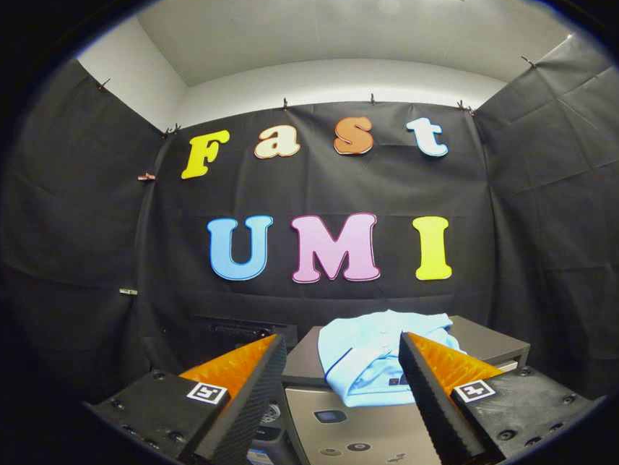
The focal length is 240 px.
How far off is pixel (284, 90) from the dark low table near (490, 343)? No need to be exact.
Taking depth into account, the dark low table near (490, 343) and pixel (284, 90) are 1697 mm apart.
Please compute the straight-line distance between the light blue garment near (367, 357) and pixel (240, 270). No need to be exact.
From the light blue garment near (367, 357) to pixel (240, 270) it is 800 mm.
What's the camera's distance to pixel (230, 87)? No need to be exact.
Pixel (230, 87) appears at a camera distance of 1402 mm.
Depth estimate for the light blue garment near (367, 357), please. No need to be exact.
The light blue garment near (367, 357) appears at a camera distance of 291 mm.
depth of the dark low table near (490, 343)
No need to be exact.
Measured from the camera, the dark low table near (490, 343) is 279 mm away.
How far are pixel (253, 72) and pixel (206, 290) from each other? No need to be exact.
Measured in 3D, the distance from pixel (253, 72) to pixel (206, 290) is 1765 mm.
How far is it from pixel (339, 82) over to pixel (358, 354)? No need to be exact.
Between pixel (339, 82) and pixel (358, 354), the distance is 1595 mm.
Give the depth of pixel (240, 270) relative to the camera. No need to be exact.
Pixel (240, 270) has a depth from the camera of 992 mm.
